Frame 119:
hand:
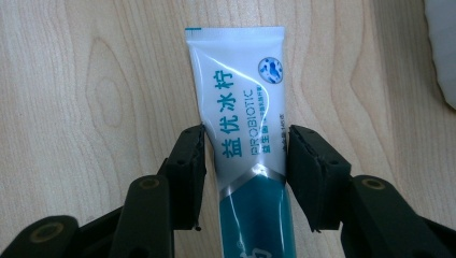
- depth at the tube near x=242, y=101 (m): 0.099
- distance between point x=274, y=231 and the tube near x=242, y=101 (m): 0.052
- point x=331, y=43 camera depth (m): 0.115
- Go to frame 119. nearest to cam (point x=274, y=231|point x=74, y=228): point x=74, y=228
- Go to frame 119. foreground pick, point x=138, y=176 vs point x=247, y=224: point x=247, y=224
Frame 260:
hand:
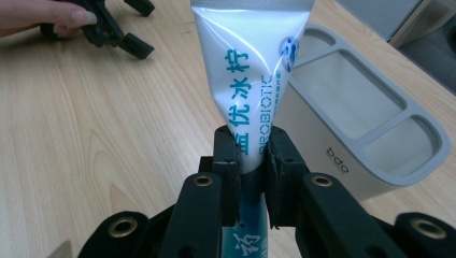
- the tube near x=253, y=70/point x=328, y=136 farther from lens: point x=328, y=136
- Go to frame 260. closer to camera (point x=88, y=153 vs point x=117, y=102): point x=88, y=153
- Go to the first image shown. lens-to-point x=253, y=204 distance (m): 0.081
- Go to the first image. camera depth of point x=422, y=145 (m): 0.116
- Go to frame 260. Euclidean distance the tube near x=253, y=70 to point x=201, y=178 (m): 0.039
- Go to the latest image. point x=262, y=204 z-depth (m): 0.095
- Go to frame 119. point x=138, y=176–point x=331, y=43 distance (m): 0.116
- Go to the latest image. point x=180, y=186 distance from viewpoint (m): 0.238
